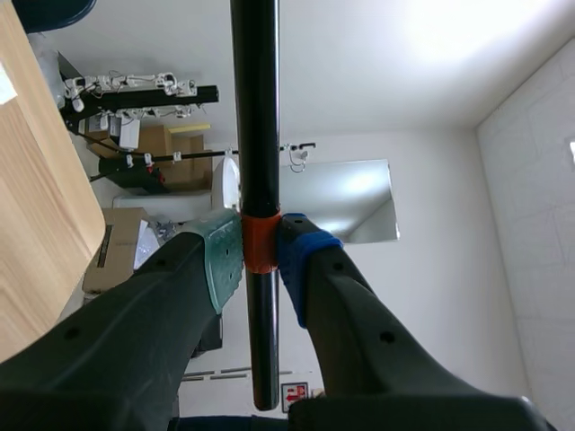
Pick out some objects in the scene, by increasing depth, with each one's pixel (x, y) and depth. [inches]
white paper: [7, 92]; 11.9 in
clear plastic bag: [46, 56]; 57.4 in
black metal rail: [111, 101]; 66.9 in
cardboard box: [113, 264]; 72.0 in
cardboard box: [92, 127]; 72.0 in
cardboard box: [188, 174]; 90.9 in

